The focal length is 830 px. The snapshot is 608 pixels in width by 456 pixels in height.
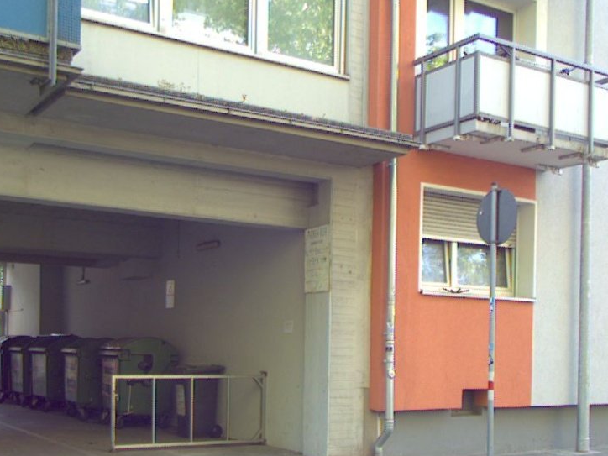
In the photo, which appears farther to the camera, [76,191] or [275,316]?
[275,316]

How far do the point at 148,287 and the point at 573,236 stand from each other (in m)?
7.12

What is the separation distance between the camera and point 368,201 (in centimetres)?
1057

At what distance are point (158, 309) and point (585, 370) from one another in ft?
23.1

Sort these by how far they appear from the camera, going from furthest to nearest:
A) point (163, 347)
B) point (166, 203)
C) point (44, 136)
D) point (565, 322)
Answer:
point (163, 347) > point (565, 322) > point (166, 203) > point (44, 136)

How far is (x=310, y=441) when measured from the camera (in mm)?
10034

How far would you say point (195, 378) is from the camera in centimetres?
1203

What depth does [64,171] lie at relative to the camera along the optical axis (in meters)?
8.92

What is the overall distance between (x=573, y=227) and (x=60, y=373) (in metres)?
9.34

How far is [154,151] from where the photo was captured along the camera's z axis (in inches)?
360

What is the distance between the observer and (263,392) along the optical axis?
11.4m

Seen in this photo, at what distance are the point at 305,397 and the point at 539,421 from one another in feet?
12.8

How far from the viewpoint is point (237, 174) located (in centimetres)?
1019

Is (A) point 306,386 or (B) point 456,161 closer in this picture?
(A) point 306,386

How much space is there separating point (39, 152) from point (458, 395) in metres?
6.42

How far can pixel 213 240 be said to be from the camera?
12.8 m

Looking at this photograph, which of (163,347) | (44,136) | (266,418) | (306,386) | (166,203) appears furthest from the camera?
(163,347)

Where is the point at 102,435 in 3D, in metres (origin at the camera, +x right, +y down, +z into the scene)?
(-2.74, 2.69, 10.83)

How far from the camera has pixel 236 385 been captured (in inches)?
472

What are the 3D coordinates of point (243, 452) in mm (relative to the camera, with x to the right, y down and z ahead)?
(-737, 2650, 9950)

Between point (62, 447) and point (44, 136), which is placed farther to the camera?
point (62, 447)

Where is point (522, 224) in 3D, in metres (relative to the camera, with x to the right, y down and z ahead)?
(3.08, -0.02, 12.10)

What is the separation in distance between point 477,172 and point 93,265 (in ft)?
29.1
